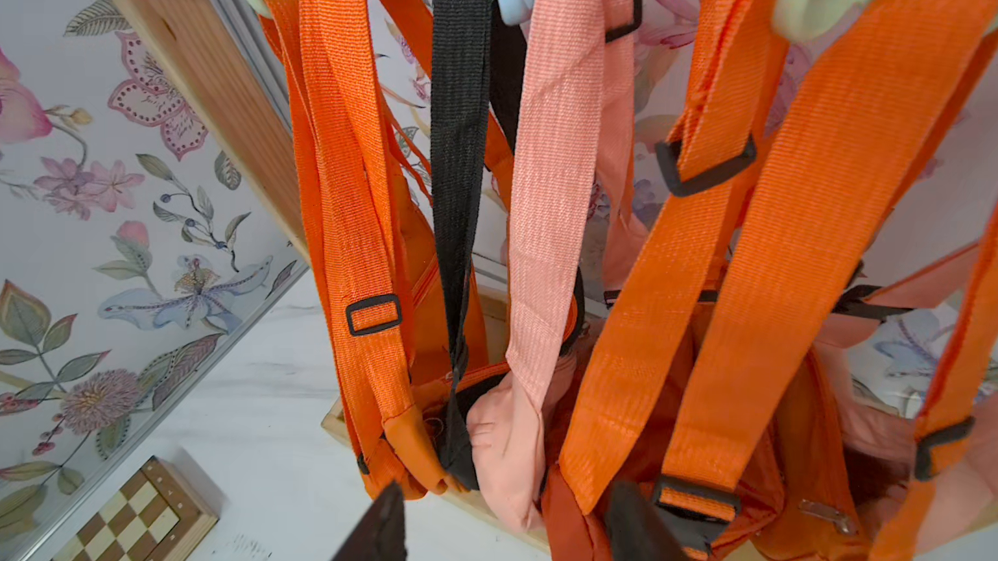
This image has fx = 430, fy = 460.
- To pass between the orange strap at (739, 52) and the ribbed black strap at (463, 0) without going around either, which side of the orange strap at (739, 52) should the fingers skim past, left or right?
(A) left
(B) right
- (A)
- A list of the two items meant to run from left to right was accidentally written right to left. Which item heads that mistaken list, the orange strap at (739, 52) or the ribbed black strap at (463, 0)?
(A) the orange strap
(B) the ribbed black strap
- (A)
- If this photo were converted to a disparity image with closer points shown lighter, which would be darker, the ribbed black strap at (463, 0) or the orange strap at (739, 52)?
(A) the orange strap
(B) the ribbed black strap
- (B)
